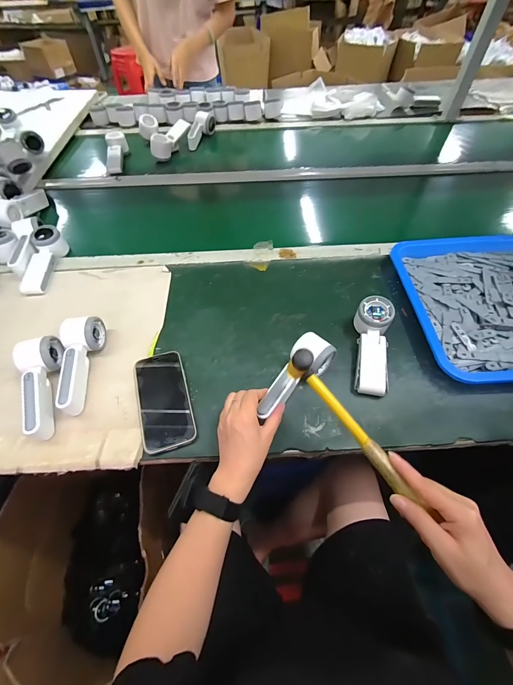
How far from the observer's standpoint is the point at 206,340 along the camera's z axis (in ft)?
1.81

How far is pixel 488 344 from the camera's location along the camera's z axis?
50.7 centimetres

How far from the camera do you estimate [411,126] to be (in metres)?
1.11

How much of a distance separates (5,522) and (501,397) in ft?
3.24

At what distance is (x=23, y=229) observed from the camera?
2.255 feet

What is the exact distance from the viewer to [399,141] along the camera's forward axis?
1.15 meters

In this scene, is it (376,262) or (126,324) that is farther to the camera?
(376,262)

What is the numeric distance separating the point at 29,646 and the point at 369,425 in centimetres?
83.2

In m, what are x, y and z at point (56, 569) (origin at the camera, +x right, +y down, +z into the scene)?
(-0.517, 0.587, 0.774)

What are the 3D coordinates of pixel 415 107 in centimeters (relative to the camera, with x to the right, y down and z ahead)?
(60.7, -89.4, 114.2)

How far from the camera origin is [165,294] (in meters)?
0.61

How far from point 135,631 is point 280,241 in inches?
77.06

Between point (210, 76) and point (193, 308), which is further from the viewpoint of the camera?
point (210, 76)

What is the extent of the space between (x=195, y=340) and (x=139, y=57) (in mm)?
1371

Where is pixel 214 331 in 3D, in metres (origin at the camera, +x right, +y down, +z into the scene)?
(-0.079, -0.021, 0.563)

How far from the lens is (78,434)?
1.487ft

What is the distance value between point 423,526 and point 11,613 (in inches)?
33.24

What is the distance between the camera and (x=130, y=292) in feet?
2.02

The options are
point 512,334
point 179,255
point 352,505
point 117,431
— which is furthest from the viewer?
point 179,255

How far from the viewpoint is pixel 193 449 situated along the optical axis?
17.15 inches

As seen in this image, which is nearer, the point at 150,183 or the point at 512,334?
the point at 512,334

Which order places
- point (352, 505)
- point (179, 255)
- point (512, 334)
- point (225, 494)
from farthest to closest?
point (179, 255)
point (352, 505)
point (512, 334)
point (225, 494)

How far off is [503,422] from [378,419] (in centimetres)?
18.3
